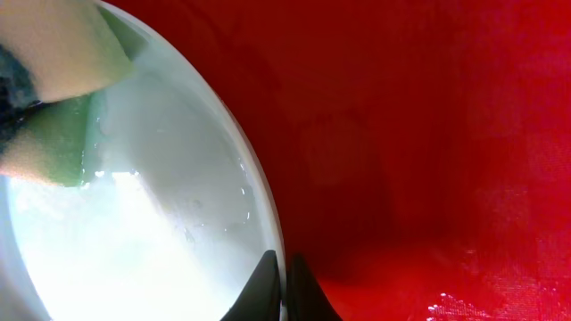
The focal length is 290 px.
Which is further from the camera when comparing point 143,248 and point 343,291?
point 143,248

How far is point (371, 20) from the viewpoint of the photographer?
0.084 m

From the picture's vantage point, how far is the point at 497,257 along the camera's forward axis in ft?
0.266

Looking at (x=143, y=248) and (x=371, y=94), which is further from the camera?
(x=143, y=248)

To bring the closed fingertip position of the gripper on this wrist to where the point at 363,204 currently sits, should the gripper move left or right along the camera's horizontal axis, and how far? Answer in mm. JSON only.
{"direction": "right", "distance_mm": 26}

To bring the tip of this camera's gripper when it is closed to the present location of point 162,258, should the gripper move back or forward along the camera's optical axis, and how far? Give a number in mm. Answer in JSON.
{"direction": "forward", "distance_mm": 27}

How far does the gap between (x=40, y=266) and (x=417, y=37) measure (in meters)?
0.199

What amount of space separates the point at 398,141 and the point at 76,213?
0.143 m

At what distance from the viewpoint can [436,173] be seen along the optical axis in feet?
0.275

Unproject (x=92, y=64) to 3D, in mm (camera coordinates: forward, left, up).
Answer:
(89, 59, 29)

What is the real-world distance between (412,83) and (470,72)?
0.015 metres

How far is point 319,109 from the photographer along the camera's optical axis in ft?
0.303

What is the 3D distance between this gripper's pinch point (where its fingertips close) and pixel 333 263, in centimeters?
1.8

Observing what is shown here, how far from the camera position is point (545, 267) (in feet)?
0.254

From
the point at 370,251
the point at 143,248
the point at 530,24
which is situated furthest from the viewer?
the point at 143,248

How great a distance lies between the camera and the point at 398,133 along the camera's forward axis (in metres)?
0.085

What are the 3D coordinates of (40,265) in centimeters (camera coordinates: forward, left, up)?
(14.9, 12.6, -5.5)

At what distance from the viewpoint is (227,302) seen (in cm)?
11.4

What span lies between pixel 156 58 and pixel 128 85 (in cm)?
1.6

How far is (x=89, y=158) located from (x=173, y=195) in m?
0.045

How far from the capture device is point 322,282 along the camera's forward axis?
0.329 ft

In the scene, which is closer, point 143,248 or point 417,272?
point 417,272

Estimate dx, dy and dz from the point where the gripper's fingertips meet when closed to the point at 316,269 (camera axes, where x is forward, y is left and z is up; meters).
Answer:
(0.006, -0.012, -0.004)

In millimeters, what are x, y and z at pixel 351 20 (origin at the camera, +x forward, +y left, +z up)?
(85, -20, 41)

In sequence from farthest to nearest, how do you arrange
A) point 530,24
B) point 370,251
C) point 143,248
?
point 143,248 → point 370,251 → point 530,24

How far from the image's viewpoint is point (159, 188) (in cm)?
11.5
